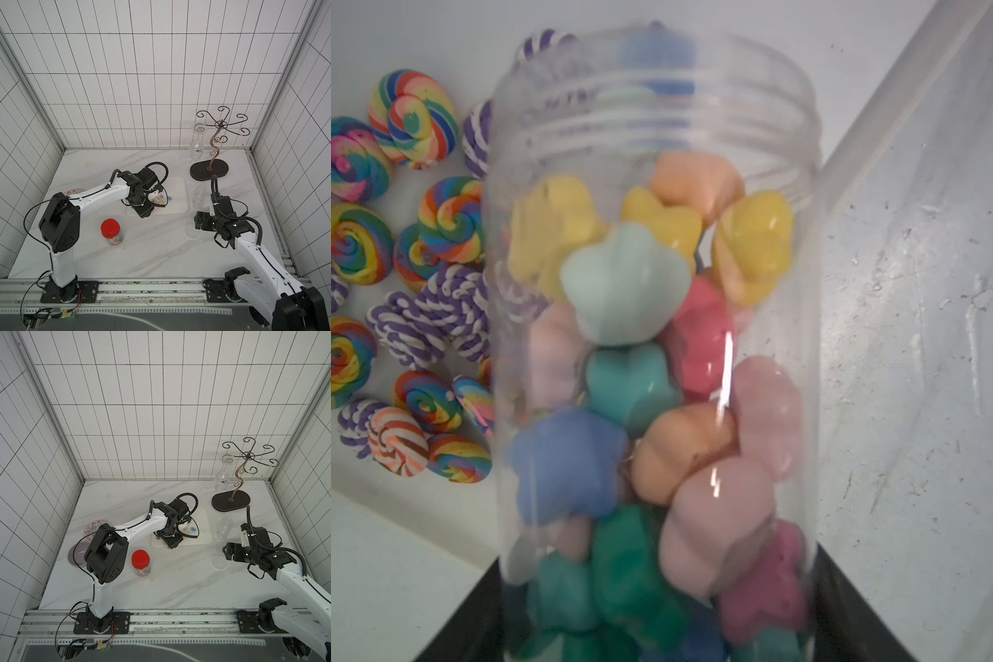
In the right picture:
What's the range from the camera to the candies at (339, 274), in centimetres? I'd estimate 13.0 centimetres.
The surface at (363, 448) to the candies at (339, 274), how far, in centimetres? It comes to 6.5 centimetres.
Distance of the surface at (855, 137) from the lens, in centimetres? Close to 12.8 centimetres.
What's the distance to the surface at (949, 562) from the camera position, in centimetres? Estimated at 18.2 centimetres.
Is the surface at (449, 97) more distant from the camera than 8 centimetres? yes
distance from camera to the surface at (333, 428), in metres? 0.145 metres from the camera.
